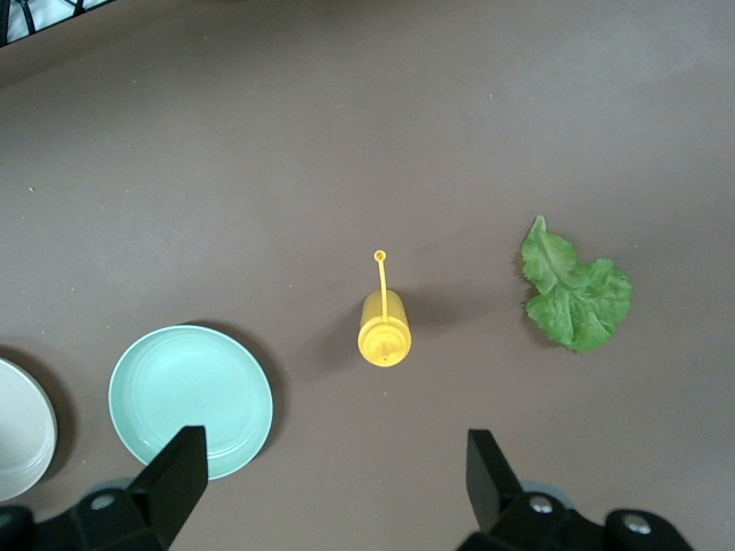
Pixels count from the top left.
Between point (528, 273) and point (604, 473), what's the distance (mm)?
286 mm
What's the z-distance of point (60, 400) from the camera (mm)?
561 mm
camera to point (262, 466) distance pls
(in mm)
571 mm
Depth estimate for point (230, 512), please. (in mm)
582 mm
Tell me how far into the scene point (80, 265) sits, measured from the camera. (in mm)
535 mm
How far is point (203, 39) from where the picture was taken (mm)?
495 mm
